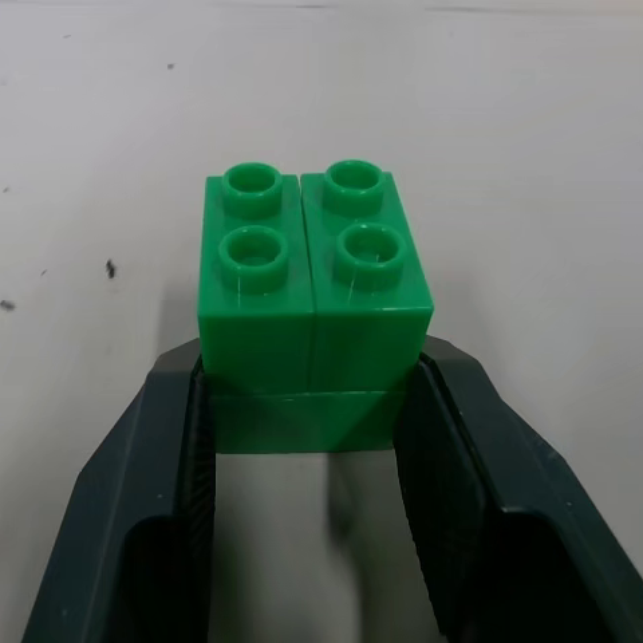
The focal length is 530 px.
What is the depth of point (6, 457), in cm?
9.6
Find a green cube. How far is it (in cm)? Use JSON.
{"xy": [255, 311], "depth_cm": 7.5}
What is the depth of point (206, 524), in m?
0.074
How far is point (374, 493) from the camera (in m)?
0.090
